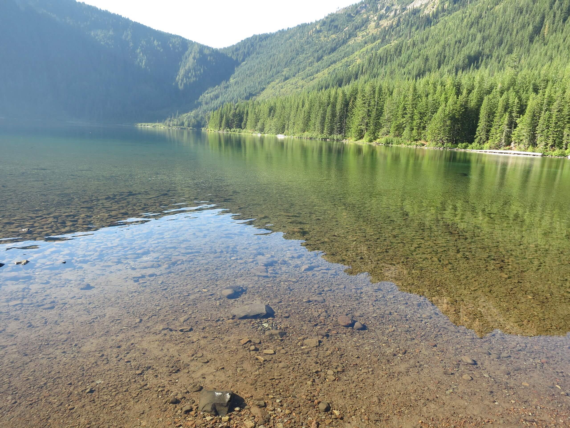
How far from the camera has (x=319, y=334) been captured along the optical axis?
26.4 feet

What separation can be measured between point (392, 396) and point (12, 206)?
73.1 feet

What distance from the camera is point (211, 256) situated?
13062 mm

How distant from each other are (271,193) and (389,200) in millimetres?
8894

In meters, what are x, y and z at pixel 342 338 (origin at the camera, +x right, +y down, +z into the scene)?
(1.38, 2.97, 7.94)

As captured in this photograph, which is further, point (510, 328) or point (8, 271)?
point (8, 271)

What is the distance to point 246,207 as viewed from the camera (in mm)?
21359

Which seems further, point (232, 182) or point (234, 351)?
point (232, 182)

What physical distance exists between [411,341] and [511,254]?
9204 mm

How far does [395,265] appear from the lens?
1266cm

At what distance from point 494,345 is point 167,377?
24.1 feet

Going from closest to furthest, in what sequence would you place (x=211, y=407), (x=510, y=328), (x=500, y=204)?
1. (x=211, y=407)
2. (x=510, y=328)
3. (x=500, y=204)

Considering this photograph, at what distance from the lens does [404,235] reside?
1642 centimetres

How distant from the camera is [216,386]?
625 centimetres

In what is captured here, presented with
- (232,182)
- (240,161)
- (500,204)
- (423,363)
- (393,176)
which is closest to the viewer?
(423,363)

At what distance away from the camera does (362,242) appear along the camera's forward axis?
15148 millimetres

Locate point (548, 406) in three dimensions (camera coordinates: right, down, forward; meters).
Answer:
(4.74, 3.46, 5.98)

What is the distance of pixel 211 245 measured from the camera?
561 inches

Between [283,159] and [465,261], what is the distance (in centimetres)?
4171

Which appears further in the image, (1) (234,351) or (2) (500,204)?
(2) (500,204)

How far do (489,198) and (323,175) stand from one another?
52.5 ft

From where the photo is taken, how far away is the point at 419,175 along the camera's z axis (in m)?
39.8

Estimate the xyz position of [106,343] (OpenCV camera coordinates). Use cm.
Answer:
(-398, 289, 741)
